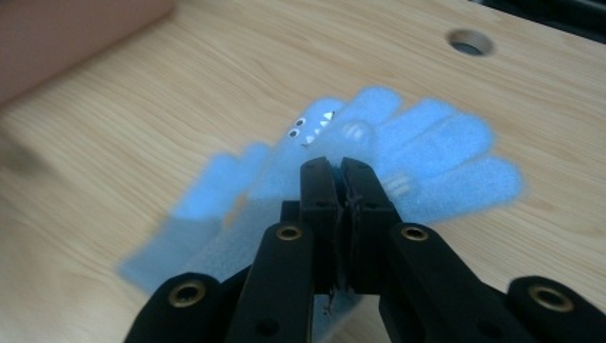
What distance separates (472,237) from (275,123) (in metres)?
0.17

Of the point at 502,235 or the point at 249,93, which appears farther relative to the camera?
the point at 249,93

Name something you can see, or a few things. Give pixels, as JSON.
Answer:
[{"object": "light blue glove", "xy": [429, 150]}]

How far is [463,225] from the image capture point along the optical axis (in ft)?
0.69

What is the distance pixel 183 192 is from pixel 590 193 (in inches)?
11.68

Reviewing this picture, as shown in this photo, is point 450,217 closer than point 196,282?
No

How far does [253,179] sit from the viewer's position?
0.22 metres

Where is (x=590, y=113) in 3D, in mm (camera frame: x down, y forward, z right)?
(-51, 275, 257)

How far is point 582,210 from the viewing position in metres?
0.22

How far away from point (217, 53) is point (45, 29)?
136 mm

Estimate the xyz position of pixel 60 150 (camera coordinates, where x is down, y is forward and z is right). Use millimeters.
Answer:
(-16, 235, -185)

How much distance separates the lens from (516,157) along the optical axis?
9.63 inches

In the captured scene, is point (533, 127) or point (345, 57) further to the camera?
point (345, 57)

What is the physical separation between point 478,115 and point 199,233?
0.25 meters

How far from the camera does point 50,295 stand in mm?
179

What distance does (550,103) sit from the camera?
28.1 cm

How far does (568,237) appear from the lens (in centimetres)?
20.7

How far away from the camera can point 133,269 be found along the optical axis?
0.19 meters
